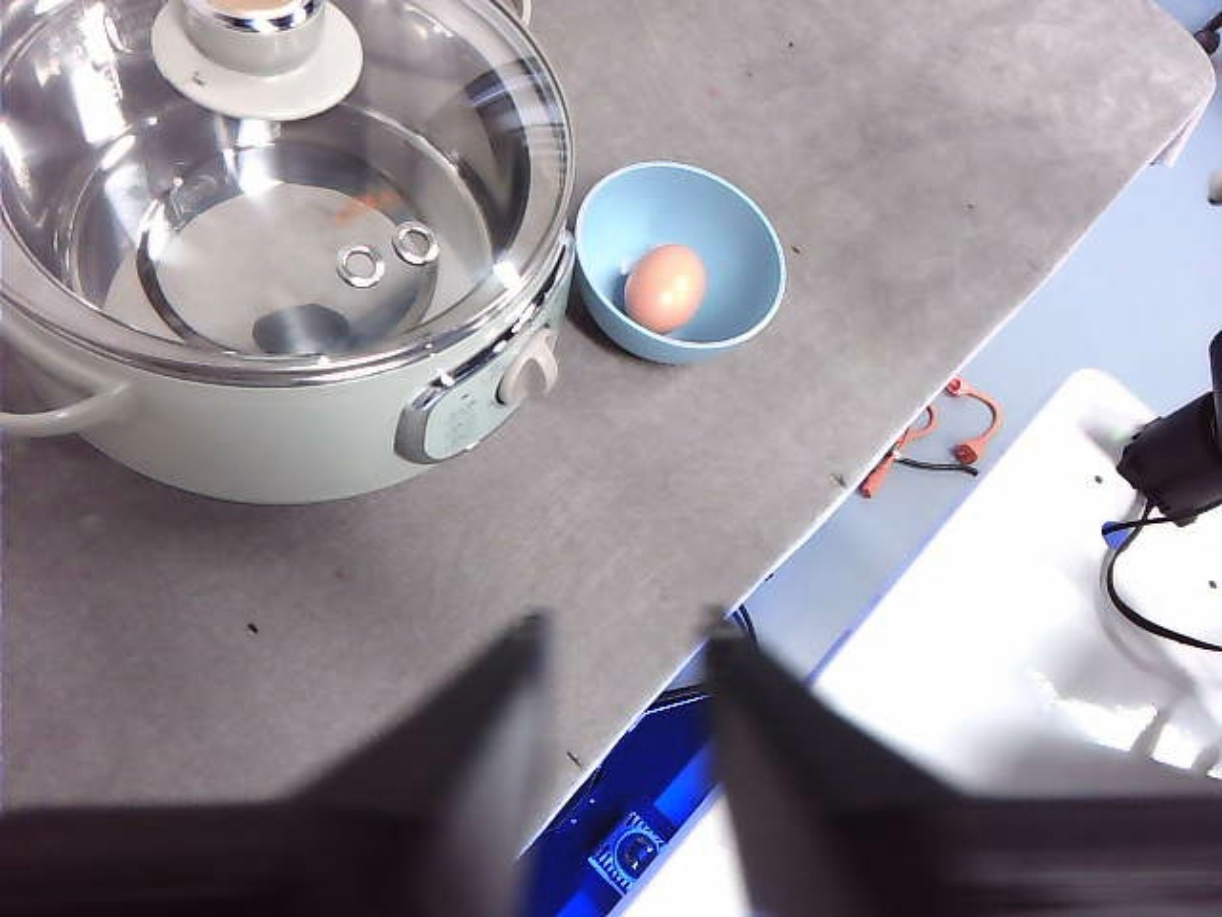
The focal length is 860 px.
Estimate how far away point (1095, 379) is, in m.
0.64
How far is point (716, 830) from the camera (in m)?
0.44
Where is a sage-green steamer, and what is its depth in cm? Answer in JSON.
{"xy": [251, 430], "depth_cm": 32.2}
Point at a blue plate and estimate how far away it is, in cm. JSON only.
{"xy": [737, 239], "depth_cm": 49.2}
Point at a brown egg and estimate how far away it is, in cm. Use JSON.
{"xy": [665, 285], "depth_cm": 47.1}
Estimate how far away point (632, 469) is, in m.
0.47
